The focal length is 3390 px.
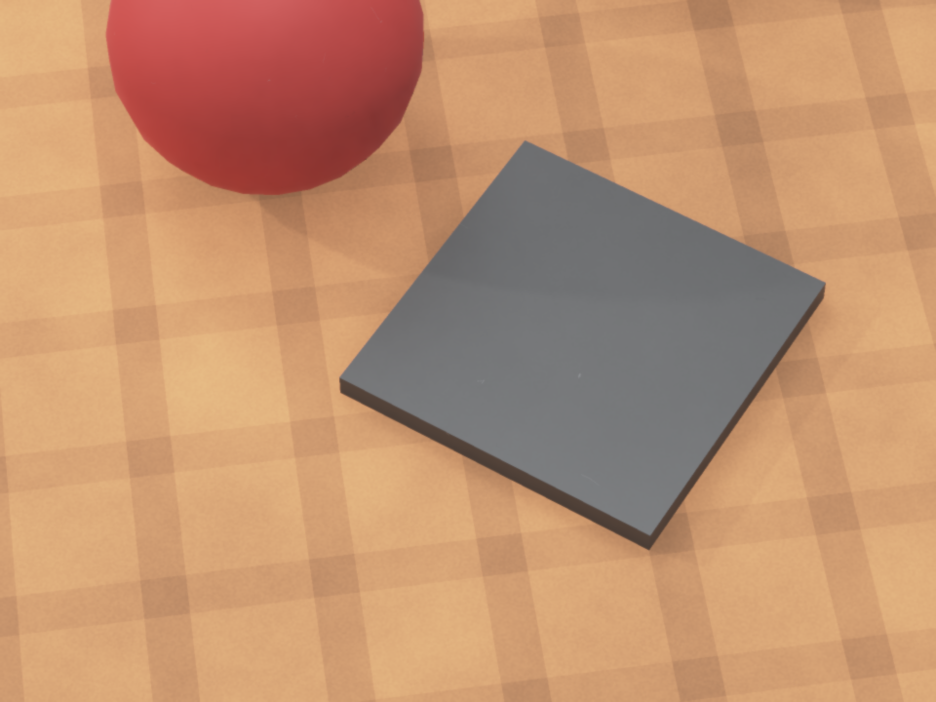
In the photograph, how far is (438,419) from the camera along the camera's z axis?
2.535 feet

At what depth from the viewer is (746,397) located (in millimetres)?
776

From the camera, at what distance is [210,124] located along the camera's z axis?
2.543ft

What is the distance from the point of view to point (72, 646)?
0.745 metres

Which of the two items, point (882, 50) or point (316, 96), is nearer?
point (316, 96)

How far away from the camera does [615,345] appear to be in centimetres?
78.5

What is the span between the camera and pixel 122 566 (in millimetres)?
757

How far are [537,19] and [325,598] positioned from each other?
0.581 ft

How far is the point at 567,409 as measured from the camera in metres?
0.774

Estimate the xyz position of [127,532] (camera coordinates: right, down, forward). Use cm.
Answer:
(-7.7, 4.1, 76.3)

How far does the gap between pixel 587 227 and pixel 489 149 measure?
0.038 metres

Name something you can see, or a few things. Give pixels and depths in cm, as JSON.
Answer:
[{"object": "tile", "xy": [584, 342], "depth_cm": 78.5}]

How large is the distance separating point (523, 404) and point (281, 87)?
0.298ft

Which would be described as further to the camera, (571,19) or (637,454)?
(571,19)

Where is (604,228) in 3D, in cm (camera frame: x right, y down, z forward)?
(3.2, -2.9, 80.5)

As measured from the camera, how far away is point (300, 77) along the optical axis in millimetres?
769

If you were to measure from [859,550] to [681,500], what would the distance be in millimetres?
42
